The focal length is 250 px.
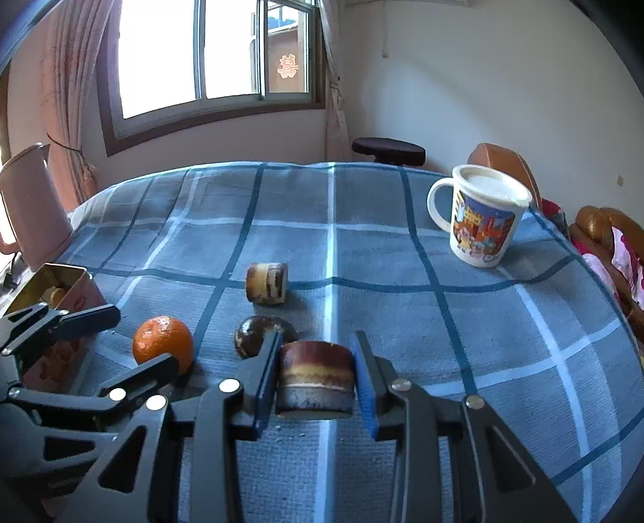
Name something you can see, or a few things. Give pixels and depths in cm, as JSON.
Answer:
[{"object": "layered cake slice", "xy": [316, 377], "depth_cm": 8.8}]

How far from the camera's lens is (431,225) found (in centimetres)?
30.7

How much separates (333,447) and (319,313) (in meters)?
0.104

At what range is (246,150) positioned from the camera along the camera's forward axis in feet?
4.975

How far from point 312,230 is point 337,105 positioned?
2.208 meters

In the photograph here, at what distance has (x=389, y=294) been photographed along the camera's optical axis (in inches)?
8.52

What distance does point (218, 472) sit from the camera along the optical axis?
3.8cm

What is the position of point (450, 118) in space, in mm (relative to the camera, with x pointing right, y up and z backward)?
(1148, 1289, -1757)

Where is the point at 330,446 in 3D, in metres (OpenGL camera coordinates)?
(0.005, -0.099, -0.108)

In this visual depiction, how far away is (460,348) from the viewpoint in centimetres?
16.7

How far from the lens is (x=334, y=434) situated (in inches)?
4.49

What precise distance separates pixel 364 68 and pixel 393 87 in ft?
1.148

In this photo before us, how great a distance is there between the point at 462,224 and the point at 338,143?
2.231 metres

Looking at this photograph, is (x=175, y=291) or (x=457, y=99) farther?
(x=457, y=99)

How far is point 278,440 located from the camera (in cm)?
11.5

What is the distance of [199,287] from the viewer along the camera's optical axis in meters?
0.217

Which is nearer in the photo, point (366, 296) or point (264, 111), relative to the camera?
point (366, 296)

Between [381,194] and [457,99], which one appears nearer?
[381,194]
